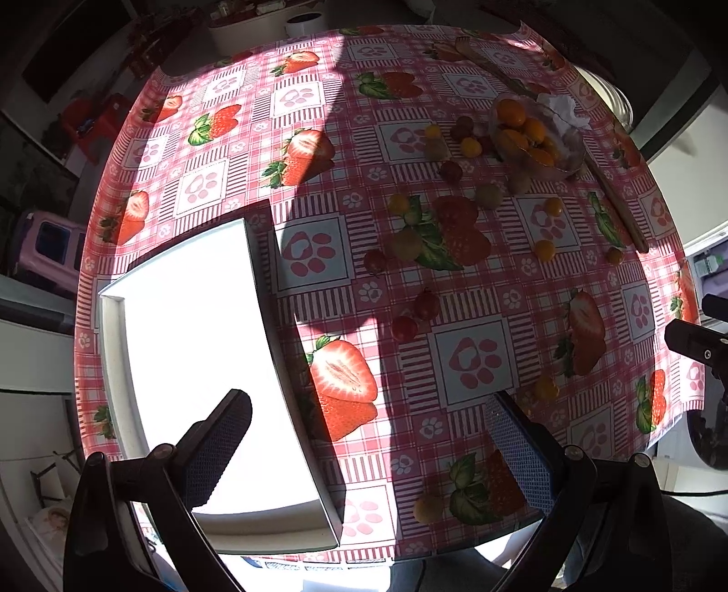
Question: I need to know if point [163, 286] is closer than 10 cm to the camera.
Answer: nope

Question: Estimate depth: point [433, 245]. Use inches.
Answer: About 9.6 in from the camera.

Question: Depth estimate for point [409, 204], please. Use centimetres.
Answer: 24.2 cm, roughly.

